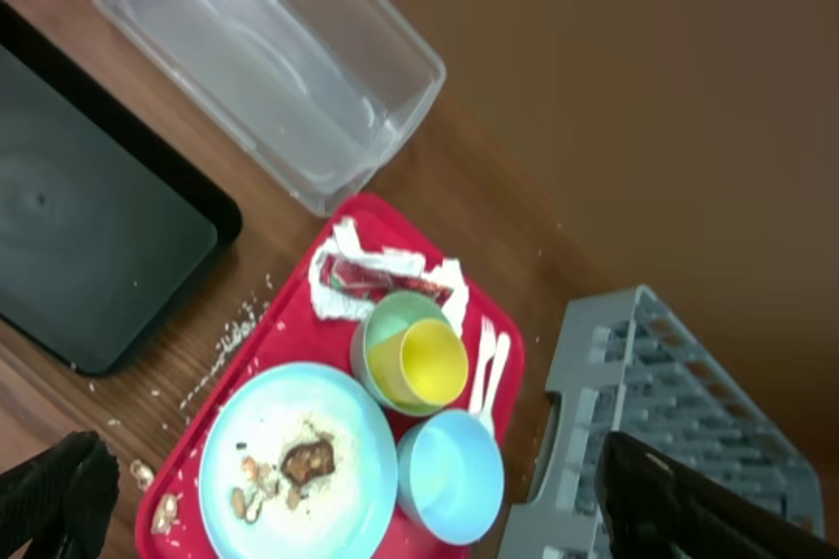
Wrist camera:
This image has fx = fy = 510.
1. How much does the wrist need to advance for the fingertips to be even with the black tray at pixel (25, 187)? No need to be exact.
About 31 cm.
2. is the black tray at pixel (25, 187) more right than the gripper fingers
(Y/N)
N.
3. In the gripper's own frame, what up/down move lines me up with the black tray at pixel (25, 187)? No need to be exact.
Down by 3 cm.
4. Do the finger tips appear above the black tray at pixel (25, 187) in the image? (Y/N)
N.
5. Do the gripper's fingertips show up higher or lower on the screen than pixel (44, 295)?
Lower.
